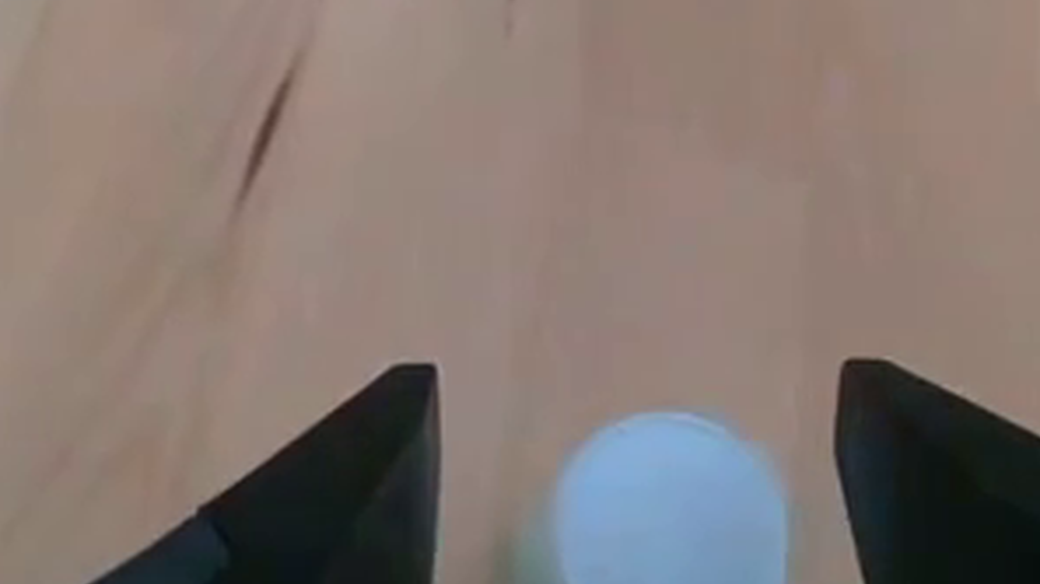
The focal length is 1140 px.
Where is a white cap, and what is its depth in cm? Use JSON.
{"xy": [653, 550], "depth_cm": 11.9}
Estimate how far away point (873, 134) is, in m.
0.217
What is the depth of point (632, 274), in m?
0.199
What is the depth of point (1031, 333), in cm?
20.5
